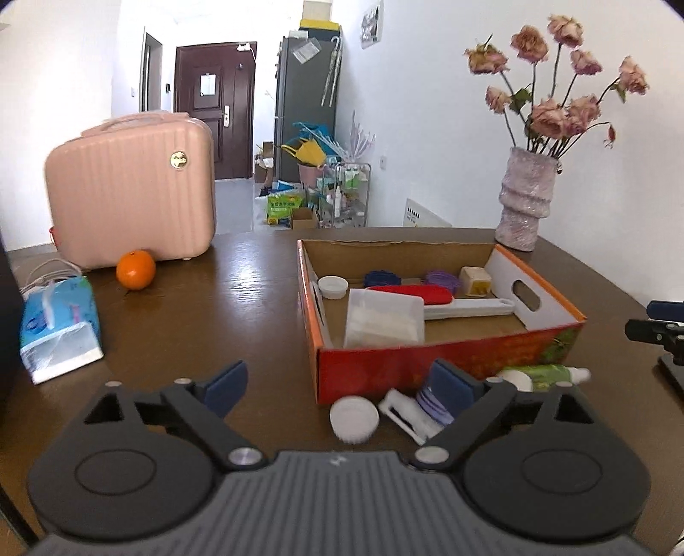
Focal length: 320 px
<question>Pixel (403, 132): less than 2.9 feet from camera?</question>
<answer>no</answer>
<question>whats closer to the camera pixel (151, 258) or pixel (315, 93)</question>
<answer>Pixel (151, 258) is nearer the lens.</answer>
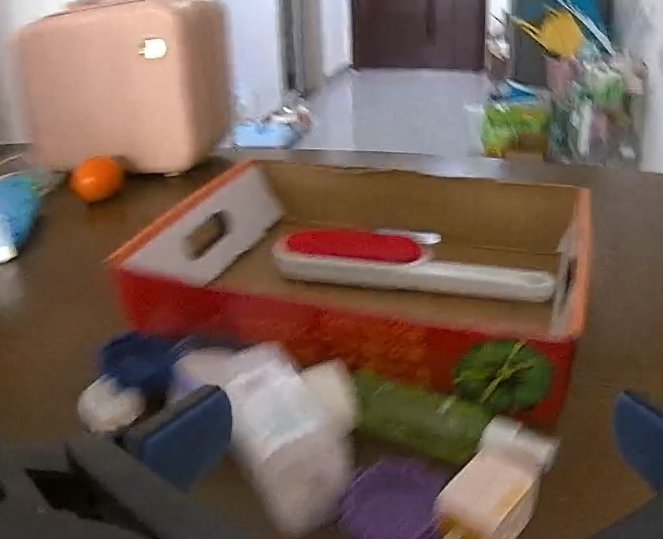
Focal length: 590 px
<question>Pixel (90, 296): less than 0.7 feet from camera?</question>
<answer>no</answer>
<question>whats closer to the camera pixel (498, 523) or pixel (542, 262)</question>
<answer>Pixel (498, 523) is nearer the lens.</answer>
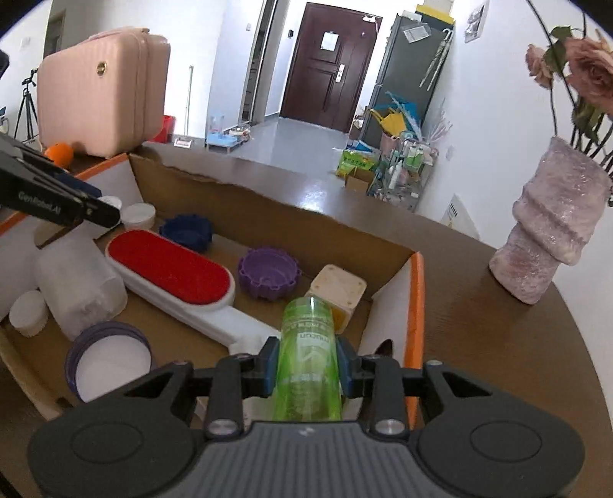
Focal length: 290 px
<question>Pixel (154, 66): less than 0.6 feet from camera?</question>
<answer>no</answer>
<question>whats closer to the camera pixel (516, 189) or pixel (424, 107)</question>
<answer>Pixel (516, 189) is nearer the lens.</answer>
